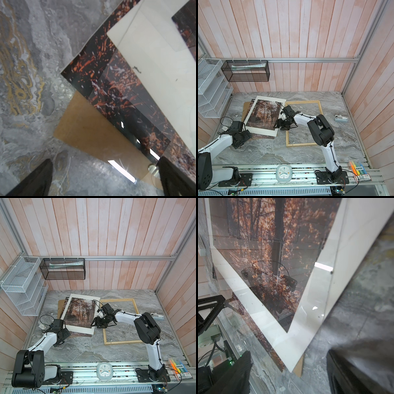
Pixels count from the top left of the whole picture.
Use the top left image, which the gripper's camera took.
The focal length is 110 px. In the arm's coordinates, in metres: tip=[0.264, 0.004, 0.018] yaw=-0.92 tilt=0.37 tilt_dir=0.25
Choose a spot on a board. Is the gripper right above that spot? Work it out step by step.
Board: pixel (87, 129)
Where the gripper would land: (102, 157)
Error right in the picture ≈ -0.013 m
Error up in the picture ≈ 0.026 m
Picture right, in the arm's axes = (cos(yaw), sin(yaw)) = (cos(-0.92), sin(-0.92)) = (0.606, -0.796)
Picture up, in the arm's axes = (-sin(yaw), cos(yaw)) = (0.796, 0.606)
Move = error right * picture right + error up * picture up = -0.013 * (0.606, -0.796) + 0.026 * (0.796, 0.606) = (0.013, 0.026) m
New position = tip + move = (0.264, 0.004) + (0.013, 0.026) = (0.277, 0.030) m
Distance to move = sqrt(0.013^2 + 0.026^2) = 0.029 m
Lined up (within 0.02 m)? 0.029 >= 0.02, so no
